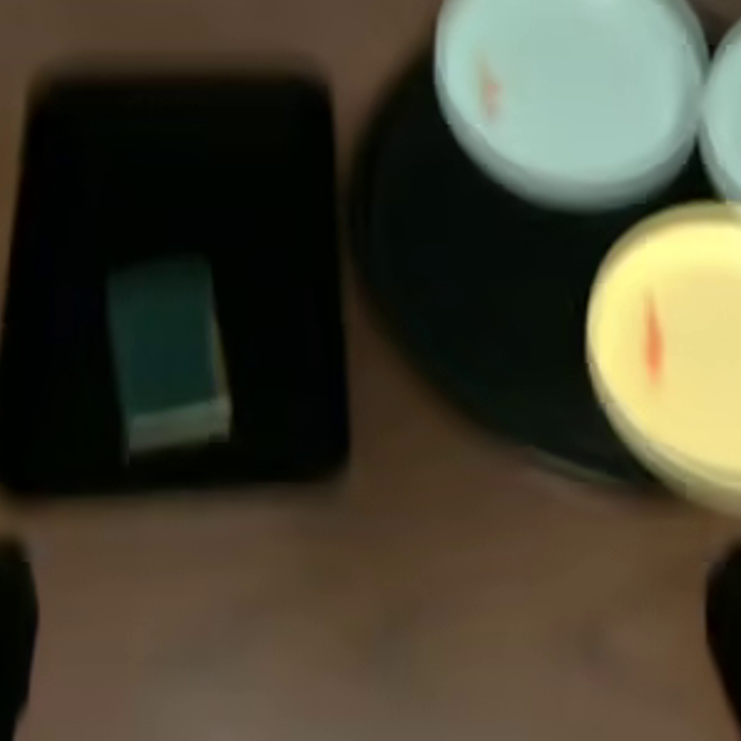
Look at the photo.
Looking at the picture, what's the actual width of the green sponge? Roughly is fine. Tell me briefly. That'd be about 6 centimetres.
Could you tell me how long the green sponge is in the real world? Roughly is fine. Tell me briefly. Estimated 12 centimetres.
